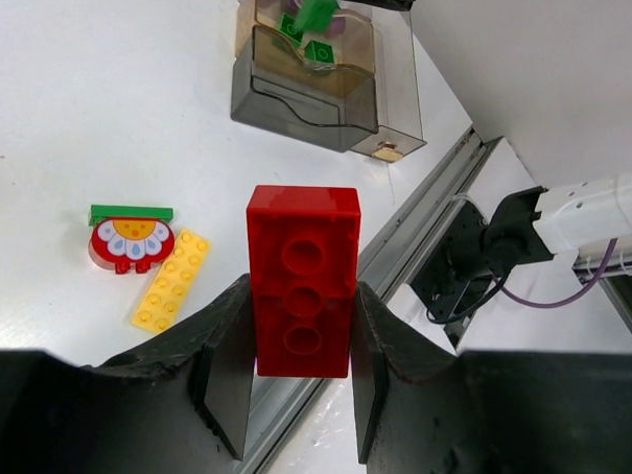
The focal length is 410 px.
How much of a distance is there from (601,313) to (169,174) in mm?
835

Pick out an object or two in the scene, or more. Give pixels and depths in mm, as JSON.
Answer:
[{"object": "yellow plate", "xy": [171, 281], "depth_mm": 364}, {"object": "red brick", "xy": [303, 268], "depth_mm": 125}]

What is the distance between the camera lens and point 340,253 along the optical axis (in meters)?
0.124

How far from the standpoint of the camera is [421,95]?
25.56 inches

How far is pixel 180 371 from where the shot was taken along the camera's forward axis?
2.55 inches

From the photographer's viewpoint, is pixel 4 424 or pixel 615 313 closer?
pixel 4 424

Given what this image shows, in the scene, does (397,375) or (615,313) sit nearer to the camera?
(397,375)

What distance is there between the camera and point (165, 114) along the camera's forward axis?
409 mm

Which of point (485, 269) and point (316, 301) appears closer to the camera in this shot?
point (316, 301)

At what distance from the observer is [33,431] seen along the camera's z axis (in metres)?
0.036

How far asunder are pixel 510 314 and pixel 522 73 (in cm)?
39.1

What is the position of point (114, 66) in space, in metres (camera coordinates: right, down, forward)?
(-0.193, -0.164, 0.393)

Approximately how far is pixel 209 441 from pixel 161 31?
455mm

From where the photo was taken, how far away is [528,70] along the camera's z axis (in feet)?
2.146

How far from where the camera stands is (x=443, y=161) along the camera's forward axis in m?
0.644

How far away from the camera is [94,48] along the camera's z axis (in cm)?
38.7

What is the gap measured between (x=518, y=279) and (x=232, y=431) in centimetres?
66.5

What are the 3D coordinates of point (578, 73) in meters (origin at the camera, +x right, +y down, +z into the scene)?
(0.398, -0.248, 0.614)
